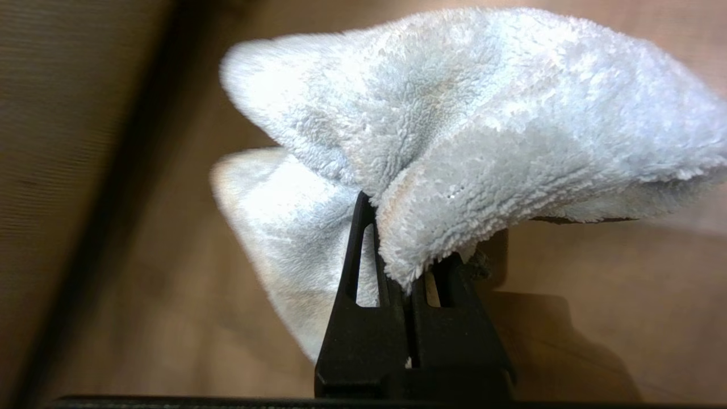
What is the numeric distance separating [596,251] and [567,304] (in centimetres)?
2.2

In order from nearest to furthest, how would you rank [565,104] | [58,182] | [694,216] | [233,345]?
[565,104]
[694,216]
[58,182]
[233,345]

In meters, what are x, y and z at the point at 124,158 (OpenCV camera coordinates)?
(-0.155, -0.030, 0.232)

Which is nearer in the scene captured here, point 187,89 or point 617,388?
point 617,388

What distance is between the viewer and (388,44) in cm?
9.9

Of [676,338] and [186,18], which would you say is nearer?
[676,338]

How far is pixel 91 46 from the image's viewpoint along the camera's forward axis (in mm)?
146

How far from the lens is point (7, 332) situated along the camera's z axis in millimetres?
219

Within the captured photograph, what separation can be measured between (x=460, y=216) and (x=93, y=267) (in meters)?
0.28

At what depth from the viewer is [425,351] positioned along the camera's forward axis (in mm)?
71

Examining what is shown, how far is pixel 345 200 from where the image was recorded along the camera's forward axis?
12.4cm

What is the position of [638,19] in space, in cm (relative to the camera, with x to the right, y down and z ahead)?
(9.1, -6.2, 12.1)

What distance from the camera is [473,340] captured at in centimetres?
7.3

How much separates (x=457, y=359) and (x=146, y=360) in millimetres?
255

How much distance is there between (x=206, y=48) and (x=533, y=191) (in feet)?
0.61

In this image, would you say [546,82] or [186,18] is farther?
[186,18]

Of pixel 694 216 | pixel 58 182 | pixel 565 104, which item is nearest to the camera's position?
pixel 565 104

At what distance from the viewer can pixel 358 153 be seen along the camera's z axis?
0.349ft

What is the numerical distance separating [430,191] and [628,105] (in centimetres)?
4.7

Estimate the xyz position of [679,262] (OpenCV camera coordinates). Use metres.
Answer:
(0.104, 0.019, 0.119)

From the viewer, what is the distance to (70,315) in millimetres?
281

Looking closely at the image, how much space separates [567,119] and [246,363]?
0.20 meters

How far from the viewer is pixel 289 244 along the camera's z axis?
13.4cm
